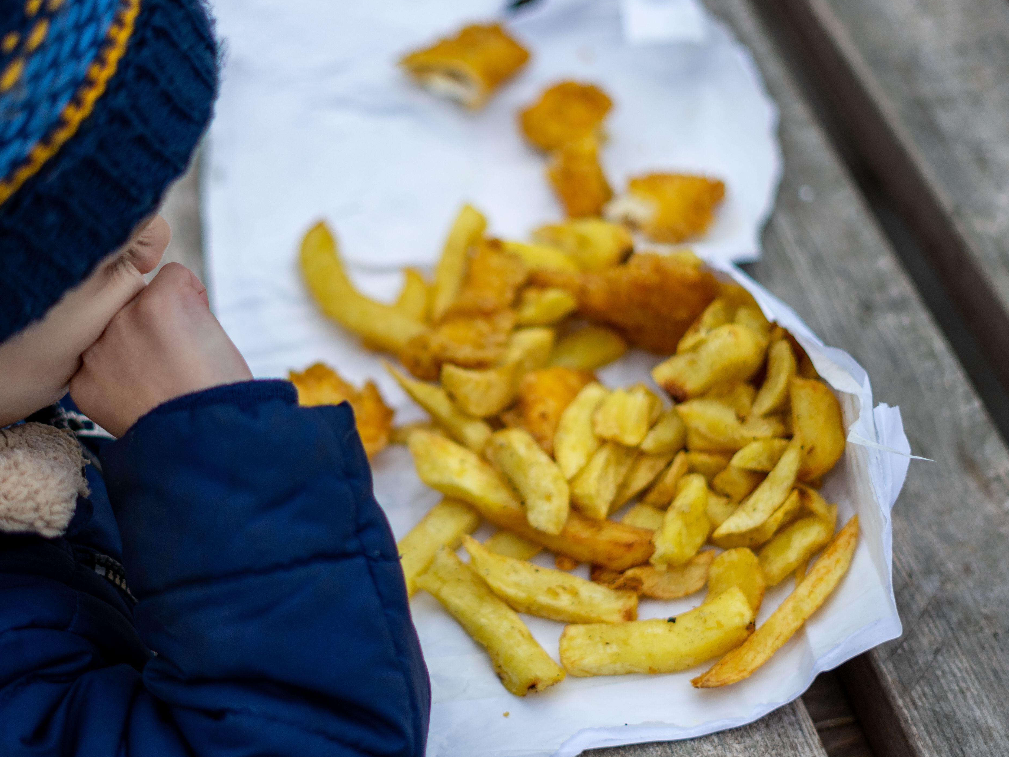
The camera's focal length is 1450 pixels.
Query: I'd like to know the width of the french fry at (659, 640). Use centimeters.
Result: It's about 1.9 centimeters across.
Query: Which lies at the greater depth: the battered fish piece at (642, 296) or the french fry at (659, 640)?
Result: The battered fish piece is deeper.
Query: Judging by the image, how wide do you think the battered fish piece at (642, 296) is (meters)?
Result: Looks like 0.038 meters.
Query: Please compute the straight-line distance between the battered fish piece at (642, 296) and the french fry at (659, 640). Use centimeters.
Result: Around 14.6 centimeters, point to point.
